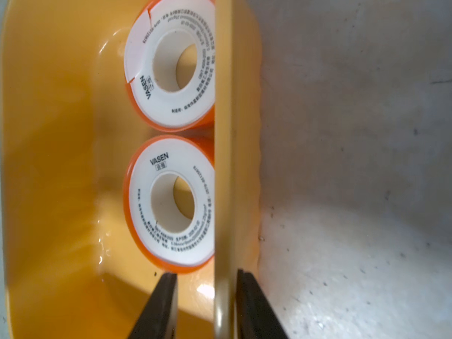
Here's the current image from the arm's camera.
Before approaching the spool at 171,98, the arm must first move 1.4 cm left and 4.9 cm up.
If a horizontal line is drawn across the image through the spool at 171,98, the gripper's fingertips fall below it.
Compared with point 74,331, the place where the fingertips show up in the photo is higher.
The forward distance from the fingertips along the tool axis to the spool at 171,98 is 6.7 cm.
